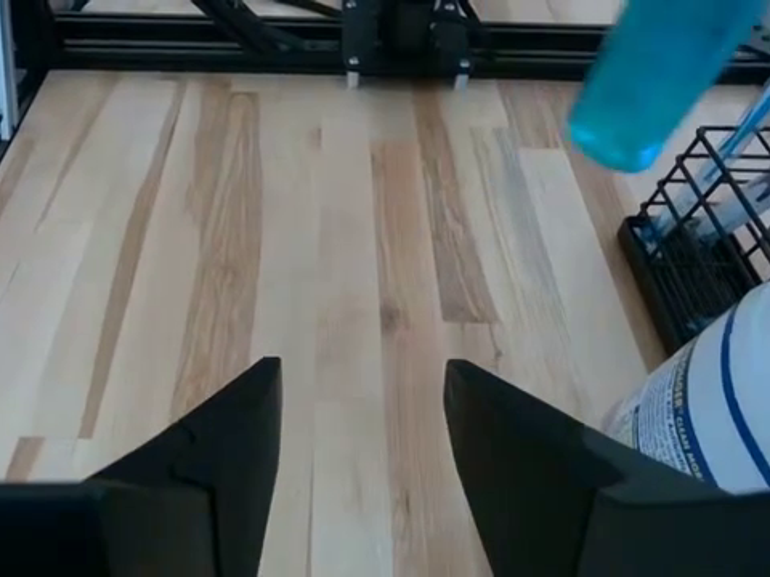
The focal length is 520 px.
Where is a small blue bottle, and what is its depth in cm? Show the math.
Position in the image: (672, 40)
Endpoints: (613, 30), (700, 96)
Apparent size = sqrt((700 - 613)^2 + (96 - 30)^2) = 109 px
True size ≈ 3.4 cm
Distance from the camera = focal length * true size / apparent size = 520 * 3.4 / 109 = 16.2 cm
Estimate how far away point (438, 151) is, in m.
0.46
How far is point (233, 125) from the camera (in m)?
0.48
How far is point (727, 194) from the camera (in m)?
0.33
